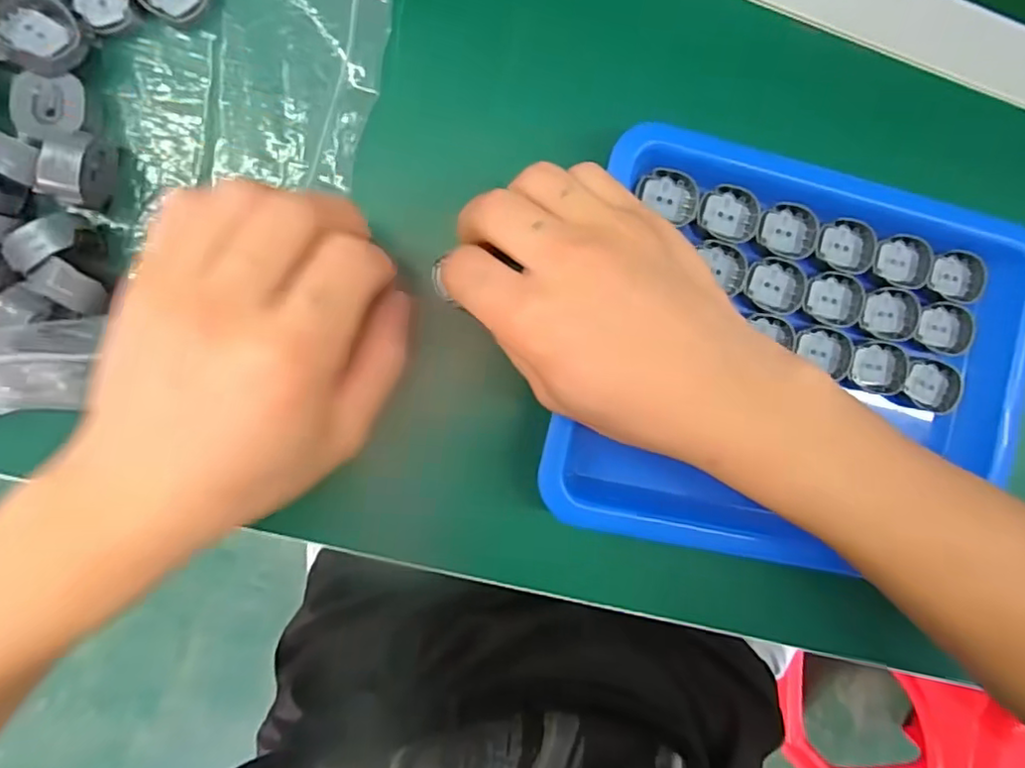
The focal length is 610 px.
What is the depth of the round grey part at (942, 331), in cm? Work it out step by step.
Opposite edges: (912, 334), (973, 334)
Real span: about 3.0 cm
Span in the image = 973 - 912 = 61 px
Depth = focal length * real span / span in the image = 610 * 3.0 / 61 = 30.0 cm
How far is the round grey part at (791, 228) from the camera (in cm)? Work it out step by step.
Opposite edges: (758, 231), (817, 231)
Real span: about 2.7 cm
Span in the image = 817 - 758 = 59 px
Depth = focal length * real span / span in the image = 610 * 2.7 / 59 = 27.9 cm
